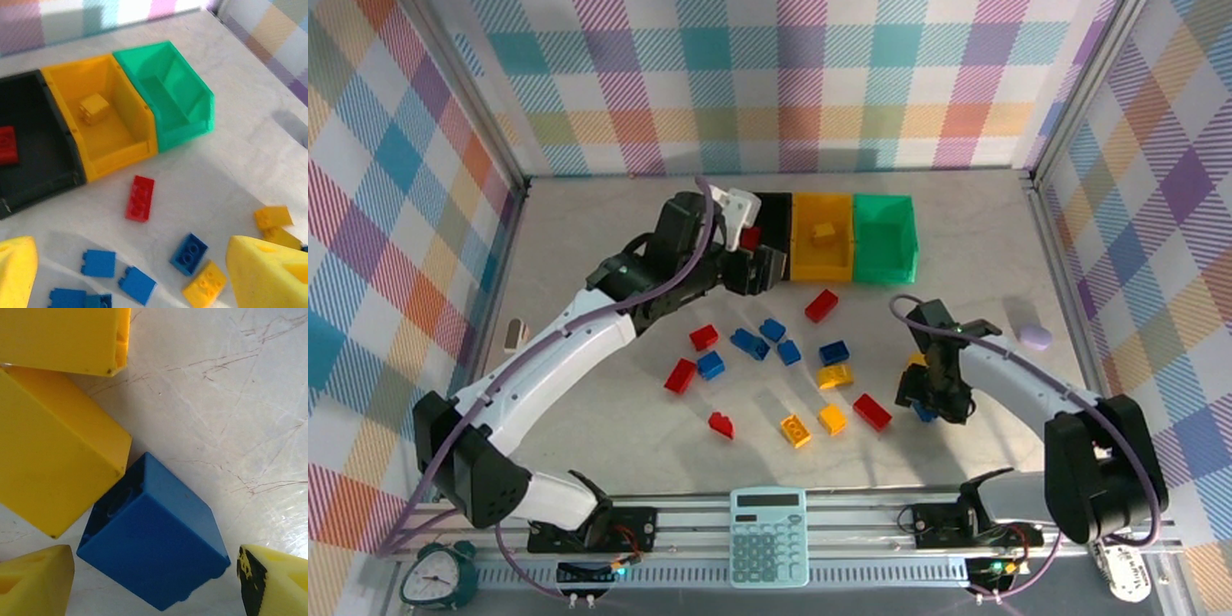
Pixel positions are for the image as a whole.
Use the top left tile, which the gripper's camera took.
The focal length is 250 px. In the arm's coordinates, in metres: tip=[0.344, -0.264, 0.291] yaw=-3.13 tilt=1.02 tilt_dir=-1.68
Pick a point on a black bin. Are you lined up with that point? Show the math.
Black bin: at (37, 170)
Where the gripper would land if lowered vertically: (88, 291)
Gap right in the picture ≈ -0.090 m
Gap up in the picture ≈ 0.160 m
Picture right, in the arm's axes = (cos(yaw), sin(yaw)) = (cos(-3.13), sin(-3.13)) = (-1.000, -0.012)
Picture up, in the arm's axes = (-sin(yaw), cos(yaw)) = (0.012, -1.000)
Move = gap right * picture right + gap up * picture up = -0.090 * (-1.000, -0.012) + 0.160 * (0.012, -1.000) = (0.092, -0.159) m
Target = tip + move = (0.344, -0.264) + (0.092, -0.159) = (0.436, -0.423) m
Distance to move = sqrt(0.092^2 + (-0.159)^2) = 0.184 m
Lined up (within 0.02 m)? 0.184 >= 0.02, so no
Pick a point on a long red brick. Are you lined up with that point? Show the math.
Long red brick: at (140, 197)
Where the gripper would land if lowered vertically: (88, 291)
Gap right in the picture ≈ 0.063 m
Gap up in the picture ≈ 0.122 m
Picture right, in the arm's axes = (cos(yaw), sin(yaw)) = (cos(-3.13), sin(-3.13)) = (-1.000, -0.012)
Picture up, in the arm's axes = (-sin(yaw), cos(yaw)) = (0.012, -1.000)
Move = gap right * picture right + gap up * picture up = 0.063 * (-1.000, -0.012) + 0.122 * (0.012, -1.000) = (-0.062, -0.123) m
Target = tip + move = (0.344, -0.264) + (-0.062, -0.123) = (0.282, -0.387) m
Distance to move = sqrt((-0.062)^2 + (-0.123)^2) = 0.138 m
Lined up (within 0.02 m)? 0.138 >= 0.02, so no
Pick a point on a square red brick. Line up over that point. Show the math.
Square red brick: at (4, 144)
Where the gripper would land if lowered vertically: (88, 291)
Gap right in the picture ≈ -0.140 m
Gap up in the picture ≈ 0.186 m
Picture right, in the arm's axes = (cos(yaw), sin(yaw)) = (cos(-3.13), sin(-3.13)) = (-1.000, -0.012)
Picture up, in the arm's axes = (-sin(yaw), cos(yaw)) = (0.012, -1.000)
Move = gap right * picture right + gap up * picture up = -0.140 * (-1.000, -0.012) + 0.186 * (0.012, -1.000) = (0.142, -0.184) m
Target = tip + move = (0.344, -0.264) + (0.142, -0.184) = (0.486, -0.448) m
Distance to move = sqrt(0.142^2 + (-0.184)^2) = 0.232 m
Lined up before moving (within 0.02 m)? 0.232 >= 0.02, so no
